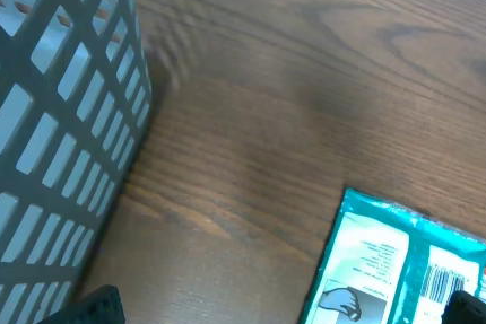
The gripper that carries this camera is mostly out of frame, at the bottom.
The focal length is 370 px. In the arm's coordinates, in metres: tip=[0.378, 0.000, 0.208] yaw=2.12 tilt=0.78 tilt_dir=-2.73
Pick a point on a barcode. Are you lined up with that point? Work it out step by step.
Barcode: pixel (445, 281)
Spot straight below the gripper: (249, 304)
Error right in the picture ≈ 0.163 m
Error up in the picture ≈ 0.019 m
Picture right, in the arm's axes = (cos(yaw), sin(yaw)) = (cos(2.12), sin(2.12)) = (-0.522, 0.853)
Picture up, in the arm's axes = (-sin(yaw), cos(yaw)) = (-0.853, -0.522)
Move = error right · picture right + error up · picture up = 0.163 · (-0.522, 0.853) + 0.019 · (-0.853, -0.522) = (-0.101, 0.129) m
Goal = tip + move = (0.378, 0.000) + (-0.101, 0.129) = (0.277, 0.129) m
Distance to move = √((-0.101)² + 0.129²) = 0.164 m
Lined up (within 0.02 m)? 0.164 ≥ 0.02, so no
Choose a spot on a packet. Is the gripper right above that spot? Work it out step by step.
Packet: pixel (400, 260)
Spot straight below the gripper: (249, 304)
Error right in the picture ≈ 0.124 m
Error up in the picture ≈ 0.036 m
Picture right, in the arm's axes = (cos(yaw), sin(yaw)) = (cos(2.12), sin(2.12)) = (-0.522, 0.853)
Picture up, in the arm's axes = (-sin(yaw), cos(yaw)) = (-0.853, -0.522)
Move = error right · picture right + error up · picture up = 0.124 · (-0.522, 0.853) + 0.036 · (-0.853, -0.522) = (-0.095, 0.087) m
Goal = tip + move = (0.378, 0.000) + (-0.095, 0.087) = (0.283, 0.087) m
Distance to move = √((-0.095)² + 0.087²) = 0.129 m
Lined up (within 0.02 m)? 0.129 ≥ 0.02, so no
